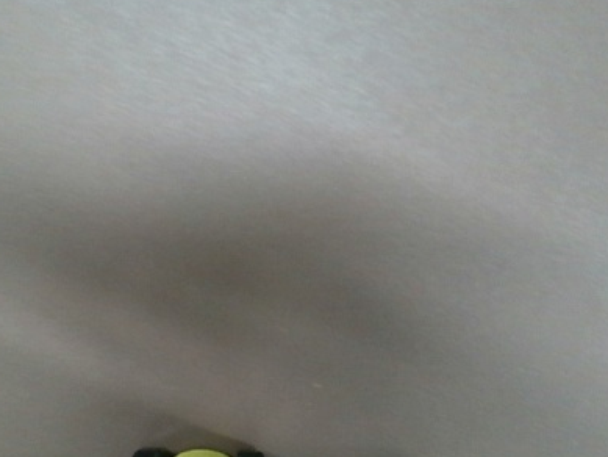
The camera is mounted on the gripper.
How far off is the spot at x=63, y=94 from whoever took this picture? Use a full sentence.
The spot at x=63, y=94 is at a depth of 138 mm.
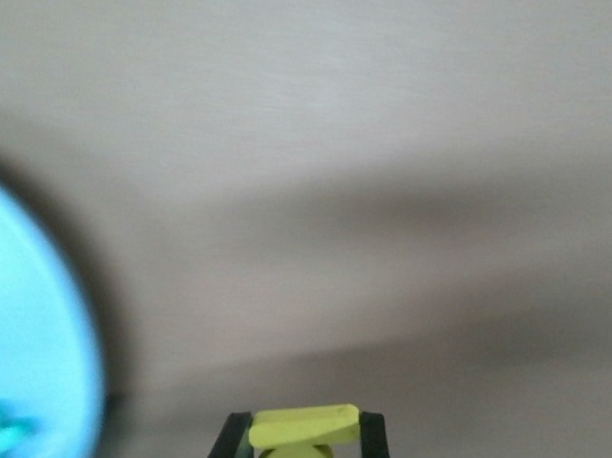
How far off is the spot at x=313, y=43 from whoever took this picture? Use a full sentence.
The spot at x=313, y=43 is at a depth of 196 mm.
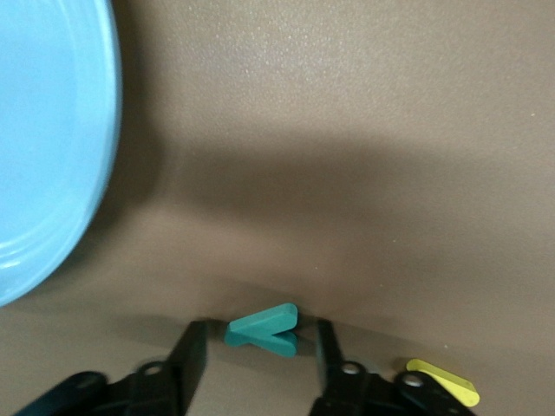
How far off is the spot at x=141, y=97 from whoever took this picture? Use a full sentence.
The spot at x=141, y=97 is at a depth of 128 mm.
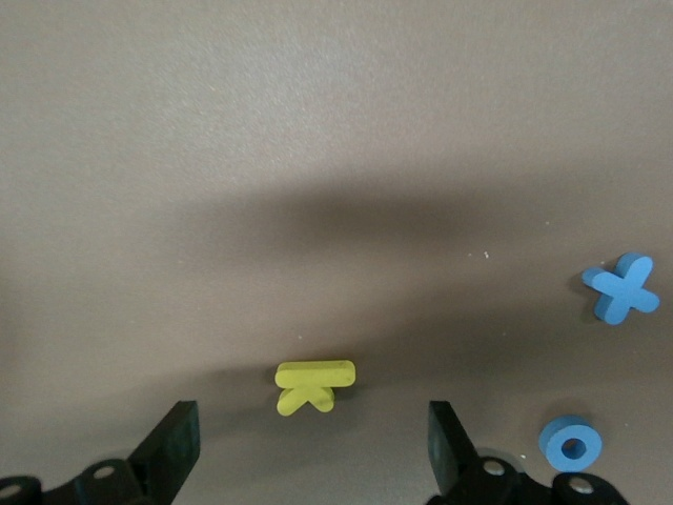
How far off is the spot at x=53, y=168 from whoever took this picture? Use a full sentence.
The spot at x=53, y=168 is at a depth of 158 mm.
